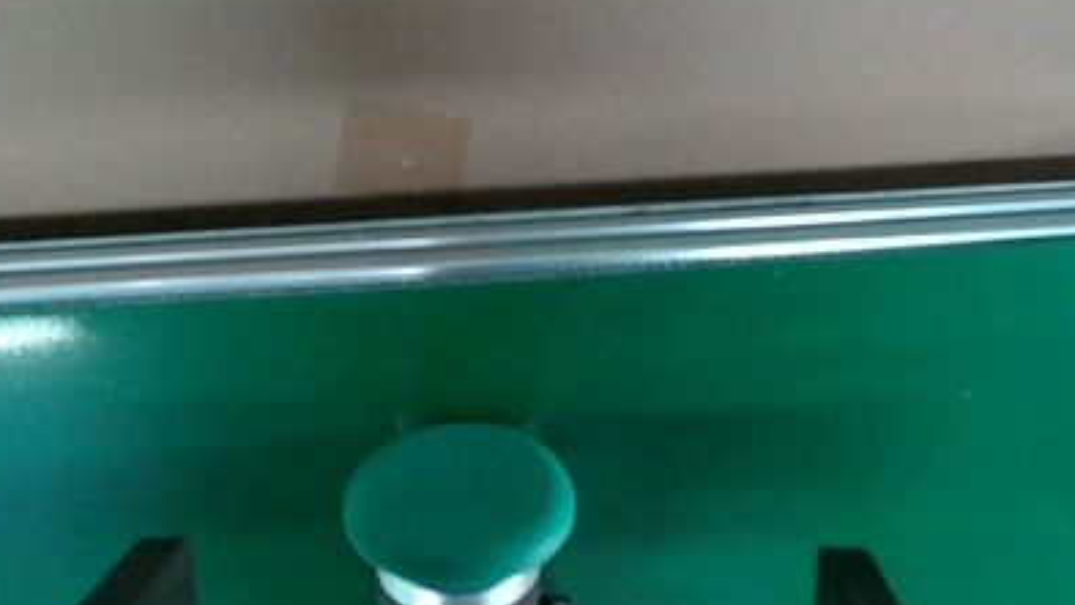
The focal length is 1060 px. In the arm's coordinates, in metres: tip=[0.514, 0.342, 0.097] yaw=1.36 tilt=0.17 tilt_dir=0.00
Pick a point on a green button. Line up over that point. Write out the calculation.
Green button: pixel (458, 510)
Going straight down, the gripper lands at: (516, 502)
Gap right in the picture: about -0.011 m
Gap up in the picture: about -0.002 m
Picture right, in the arm's axes = (cos(yaw), sin(yaw)) = (cos(1.36), sin(1.36)) = (0.209, 0.978)
Picture up, in the arm's axes = (-sin(yaw), cos(yaw)) = (-0.978, 0.209)
Move = gap right * picture right + gap up * picture up = -0.011 * (0.209, 0.978) + (-0.002) * (-0.978, 0.209) = (0.000, -0.011) m
Goal = tip + move = (0.514, 0.342) + (0.000, -0.011) = (0.514, 0.331) m
Distance to move = sqrt(0.000^2 + (-0.011)^2) = 0.011 m
Lined up to begin with (within 0.02 m)? 0.011 < 0.02, so yes
